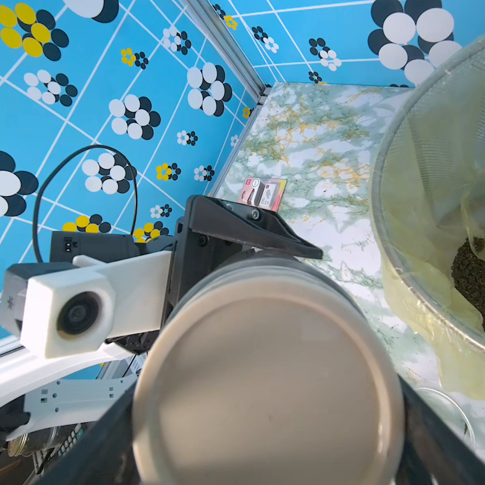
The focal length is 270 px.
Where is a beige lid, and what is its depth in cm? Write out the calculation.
Pixel: (268, 396)
Edges: (141, 372), (394, 372)
Size in the image = 394 - 141 = 253 px
True size ≈ 6.7 cm
Distance = focal length · true size / size in the image = 270 · 6.7 / 253 = 7.2 cm
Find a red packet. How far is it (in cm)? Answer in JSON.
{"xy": [263, 191], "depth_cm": 67.6}
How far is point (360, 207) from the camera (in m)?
0.54
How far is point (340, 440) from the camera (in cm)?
7.5
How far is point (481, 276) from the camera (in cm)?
39.1
